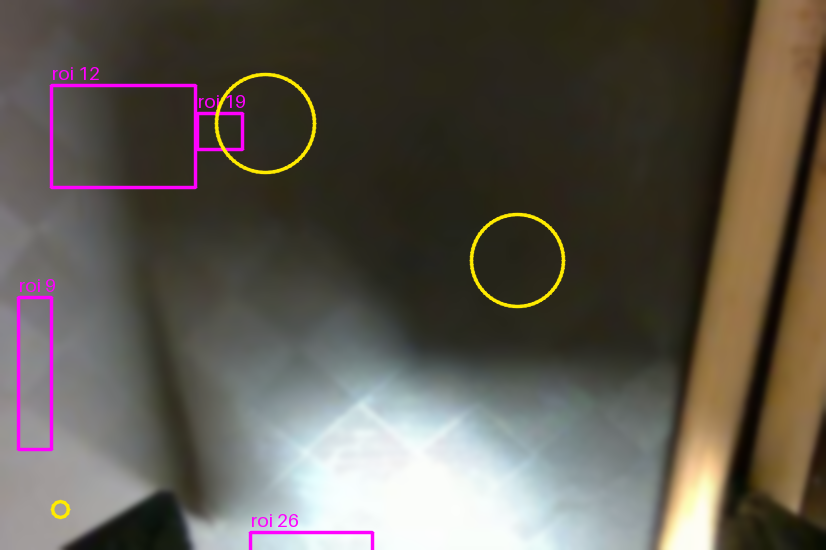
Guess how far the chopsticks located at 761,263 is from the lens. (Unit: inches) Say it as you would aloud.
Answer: three inches
